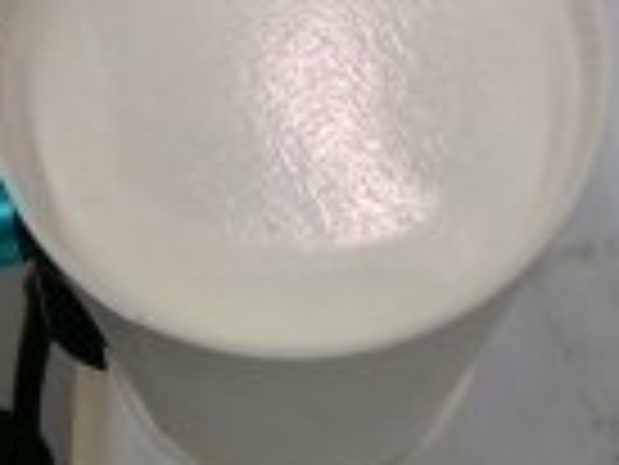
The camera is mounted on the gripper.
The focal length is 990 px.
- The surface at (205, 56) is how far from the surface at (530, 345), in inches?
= 8.9
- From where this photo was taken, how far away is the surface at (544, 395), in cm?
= 28.9
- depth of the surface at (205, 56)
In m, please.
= 0.094
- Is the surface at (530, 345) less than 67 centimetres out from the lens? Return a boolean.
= true
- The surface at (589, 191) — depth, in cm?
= 34.1
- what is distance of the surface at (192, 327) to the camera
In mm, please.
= 86
